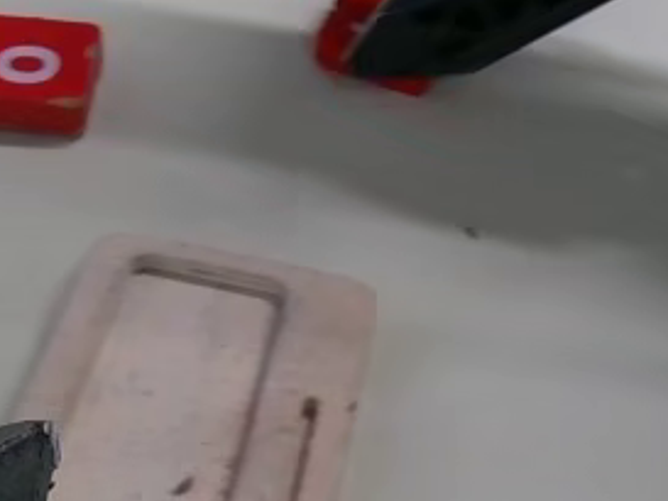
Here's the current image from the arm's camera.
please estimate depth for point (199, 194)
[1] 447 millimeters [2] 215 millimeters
2
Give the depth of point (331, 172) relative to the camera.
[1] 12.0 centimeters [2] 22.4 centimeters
2
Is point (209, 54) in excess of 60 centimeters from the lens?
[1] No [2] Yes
1
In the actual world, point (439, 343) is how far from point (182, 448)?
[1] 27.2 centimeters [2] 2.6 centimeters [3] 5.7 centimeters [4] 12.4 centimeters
3
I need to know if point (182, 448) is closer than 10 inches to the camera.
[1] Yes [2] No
1
